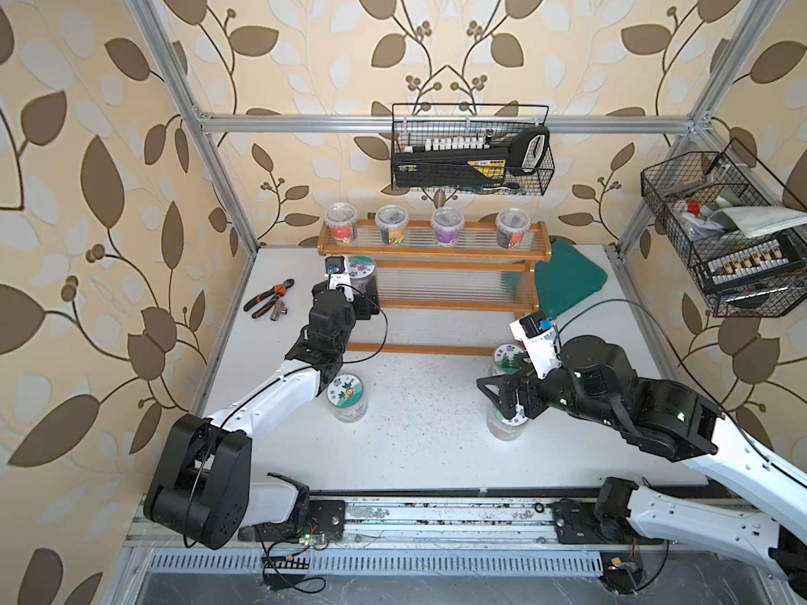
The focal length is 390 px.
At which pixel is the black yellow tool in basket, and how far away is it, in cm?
(484, 162), 82.6 cm
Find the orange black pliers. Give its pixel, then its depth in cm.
(273, 298), 109.8 cm
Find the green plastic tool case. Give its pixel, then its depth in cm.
(563, 282), 76.8 cm
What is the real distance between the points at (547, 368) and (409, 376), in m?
0.457
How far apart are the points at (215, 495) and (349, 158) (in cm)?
82.6
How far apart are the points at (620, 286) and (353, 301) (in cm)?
80.8
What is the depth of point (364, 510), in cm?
76.9
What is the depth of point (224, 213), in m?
1.122
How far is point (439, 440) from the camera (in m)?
0.860
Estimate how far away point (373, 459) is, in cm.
83.7
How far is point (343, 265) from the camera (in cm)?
73.3
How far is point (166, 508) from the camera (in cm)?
42.9
